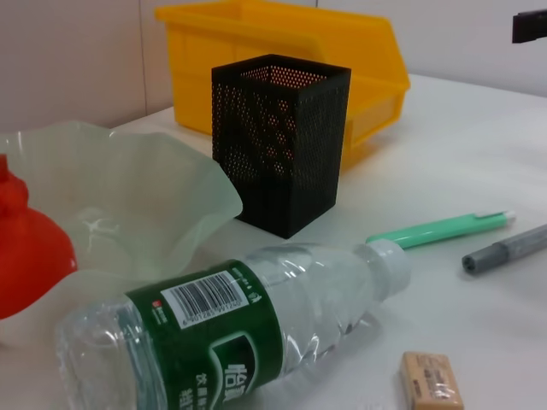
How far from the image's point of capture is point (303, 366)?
0.26 m

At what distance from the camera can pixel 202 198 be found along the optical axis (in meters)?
0.34

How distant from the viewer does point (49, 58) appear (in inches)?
18.89

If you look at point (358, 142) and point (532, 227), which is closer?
point (532, 227)

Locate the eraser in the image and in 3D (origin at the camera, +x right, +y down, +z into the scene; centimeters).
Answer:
[432,379], at (7.5, 8.0, 24.2)

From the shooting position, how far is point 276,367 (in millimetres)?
224

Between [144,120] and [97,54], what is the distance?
8.4 cm

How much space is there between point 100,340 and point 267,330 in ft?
0.22

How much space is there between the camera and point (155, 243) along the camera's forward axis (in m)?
0.35

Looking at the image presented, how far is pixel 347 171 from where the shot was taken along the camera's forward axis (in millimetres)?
481

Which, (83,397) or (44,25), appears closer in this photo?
(83,397)

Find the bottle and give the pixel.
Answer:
[232, 334]

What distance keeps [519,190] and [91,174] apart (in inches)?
14.16

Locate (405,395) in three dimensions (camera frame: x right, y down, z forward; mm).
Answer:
(66, 90, 250)

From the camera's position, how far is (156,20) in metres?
0.58

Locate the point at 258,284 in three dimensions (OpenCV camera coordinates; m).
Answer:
(-0.004, 0.033, 0.225)

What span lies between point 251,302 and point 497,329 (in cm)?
15.9

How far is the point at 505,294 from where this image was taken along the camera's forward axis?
12.82 inches

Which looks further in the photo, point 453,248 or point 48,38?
point 48,38
